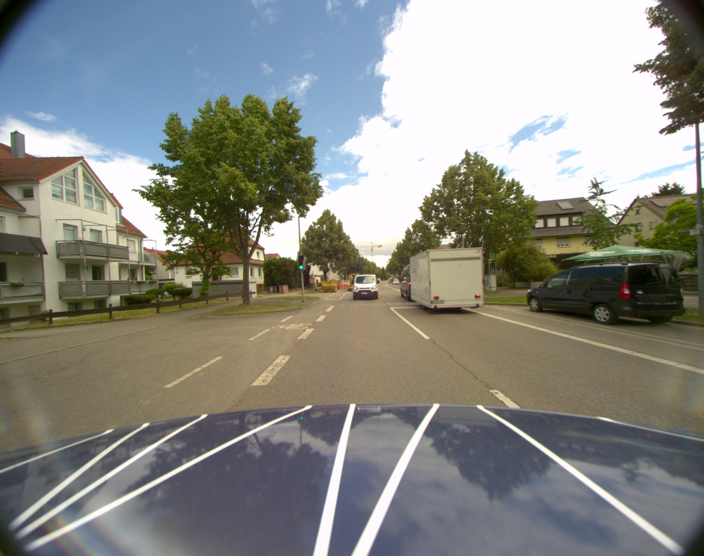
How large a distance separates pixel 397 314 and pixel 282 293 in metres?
22.9

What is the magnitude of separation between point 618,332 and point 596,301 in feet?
3.27

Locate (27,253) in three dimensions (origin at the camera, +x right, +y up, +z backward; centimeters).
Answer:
(-1893, 158, -1434)

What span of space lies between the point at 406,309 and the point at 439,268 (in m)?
4.11

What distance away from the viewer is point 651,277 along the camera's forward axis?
7.05 meters

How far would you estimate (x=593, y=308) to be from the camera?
7592 mm

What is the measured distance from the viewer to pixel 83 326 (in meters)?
11.0

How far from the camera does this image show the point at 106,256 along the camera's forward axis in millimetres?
18067

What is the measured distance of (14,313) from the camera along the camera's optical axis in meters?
15.0

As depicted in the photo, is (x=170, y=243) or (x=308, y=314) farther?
(x=170, y=243)

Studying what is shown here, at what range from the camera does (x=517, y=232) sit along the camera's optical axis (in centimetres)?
1928

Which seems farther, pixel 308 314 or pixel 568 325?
pixel 308 314

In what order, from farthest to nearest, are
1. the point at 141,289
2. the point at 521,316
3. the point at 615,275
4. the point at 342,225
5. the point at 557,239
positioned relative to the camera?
the point at 342,225 > the point at 557,239 > the point at 141,289 > the point at 521,316 > the point at 615,275

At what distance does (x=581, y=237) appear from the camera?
32253mm

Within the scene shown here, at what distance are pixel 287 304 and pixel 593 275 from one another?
51.4 feet

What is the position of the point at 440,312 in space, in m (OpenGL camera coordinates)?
(3.38, -1.21, -9.54)

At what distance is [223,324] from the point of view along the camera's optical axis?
1030 cm

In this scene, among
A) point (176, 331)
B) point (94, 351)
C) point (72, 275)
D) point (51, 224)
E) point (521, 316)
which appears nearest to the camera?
point (94, 351)

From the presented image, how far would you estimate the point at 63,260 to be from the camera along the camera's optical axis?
16690 mm

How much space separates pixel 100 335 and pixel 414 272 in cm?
1307

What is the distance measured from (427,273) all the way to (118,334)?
11.7m

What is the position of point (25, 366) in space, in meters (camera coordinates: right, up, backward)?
(-7.27, -1.90, -5.48)

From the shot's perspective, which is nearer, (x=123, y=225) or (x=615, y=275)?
(x=615, y=275)
